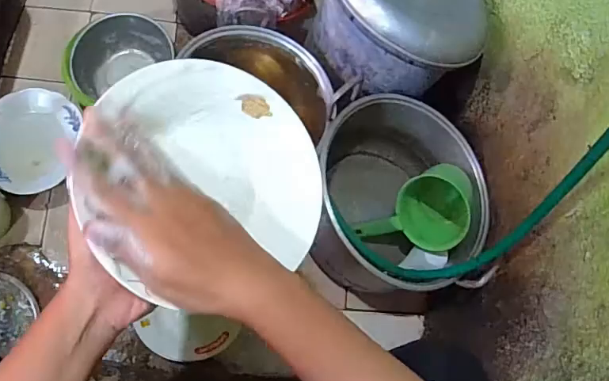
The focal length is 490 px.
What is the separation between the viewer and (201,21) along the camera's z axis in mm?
955

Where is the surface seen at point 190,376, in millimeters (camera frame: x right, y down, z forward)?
(-185, 323, 785)

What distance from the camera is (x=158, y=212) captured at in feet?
1.08

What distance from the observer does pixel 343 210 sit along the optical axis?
3.092 ft

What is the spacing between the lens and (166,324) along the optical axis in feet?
2.57

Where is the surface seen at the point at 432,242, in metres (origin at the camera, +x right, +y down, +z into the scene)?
(0.243, 0.092, 0.890)

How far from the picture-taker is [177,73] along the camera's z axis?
0.38 meters

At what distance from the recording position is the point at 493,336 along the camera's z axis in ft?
2.65

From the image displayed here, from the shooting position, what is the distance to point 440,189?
3.198ft

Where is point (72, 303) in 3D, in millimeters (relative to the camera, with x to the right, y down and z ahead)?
(-166, 83, 320)

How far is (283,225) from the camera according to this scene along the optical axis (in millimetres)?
408

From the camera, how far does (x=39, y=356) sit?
292 millimetres
